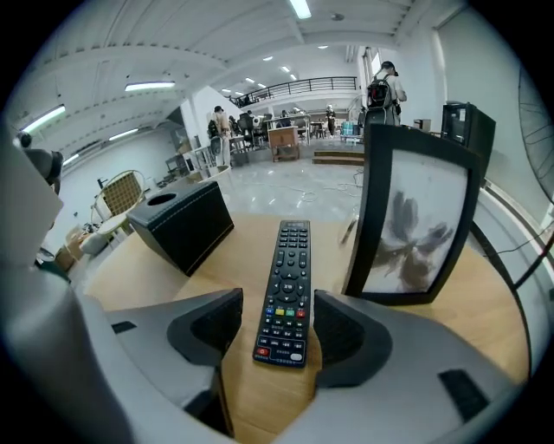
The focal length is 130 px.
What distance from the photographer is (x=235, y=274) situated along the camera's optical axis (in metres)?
0.15

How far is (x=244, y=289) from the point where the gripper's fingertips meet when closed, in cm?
4.8

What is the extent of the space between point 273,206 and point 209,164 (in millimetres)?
3873

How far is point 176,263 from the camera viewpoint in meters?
0.14

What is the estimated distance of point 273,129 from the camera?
8.464 feet

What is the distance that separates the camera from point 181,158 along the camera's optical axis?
3794 mm

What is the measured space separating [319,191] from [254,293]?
1.43 m

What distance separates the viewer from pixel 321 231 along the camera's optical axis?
0.20 metres

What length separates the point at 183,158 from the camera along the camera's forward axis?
3.53 metres

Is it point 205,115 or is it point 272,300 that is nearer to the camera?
point 272,300

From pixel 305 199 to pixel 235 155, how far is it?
3372mm

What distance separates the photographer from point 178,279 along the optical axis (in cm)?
14.9

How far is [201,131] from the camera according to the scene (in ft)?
10.96

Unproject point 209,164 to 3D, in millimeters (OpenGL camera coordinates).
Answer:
(-2289, 1957, -3736)

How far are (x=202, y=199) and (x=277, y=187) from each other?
154.0 cm

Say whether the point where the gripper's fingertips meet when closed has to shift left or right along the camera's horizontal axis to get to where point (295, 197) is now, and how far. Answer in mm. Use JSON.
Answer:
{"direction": "right", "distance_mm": 173}

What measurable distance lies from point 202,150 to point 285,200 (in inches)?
150.94

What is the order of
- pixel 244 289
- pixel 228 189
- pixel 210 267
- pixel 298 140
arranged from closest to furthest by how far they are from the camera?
pixel 244 289, pixel 210 267, pixel 228 189, pixel 298 140

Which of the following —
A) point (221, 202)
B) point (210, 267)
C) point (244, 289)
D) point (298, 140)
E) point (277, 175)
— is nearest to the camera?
point (244, 289)

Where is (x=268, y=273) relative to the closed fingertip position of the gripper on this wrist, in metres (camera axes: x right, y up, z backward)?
(-0.006, -0.006, -0.043)

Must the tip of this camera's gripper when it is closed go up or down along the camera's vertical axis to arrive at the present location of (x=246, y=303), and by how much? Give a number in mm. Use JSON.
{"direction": "down", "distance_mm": 30}

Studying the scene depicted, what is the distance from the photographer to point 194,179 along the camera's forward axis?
107.3 centimetres

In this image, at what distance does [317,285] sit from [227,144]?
372.1cm

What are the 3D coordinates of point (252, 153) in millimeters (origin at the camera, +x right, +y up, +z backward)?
(-799, 2061, -3453)

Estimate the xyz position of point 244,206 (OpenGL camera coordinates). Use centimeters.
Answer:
(-37.5, 18.4, -134.4)

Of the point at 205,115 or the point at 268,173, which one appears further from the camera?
the point at 205,115
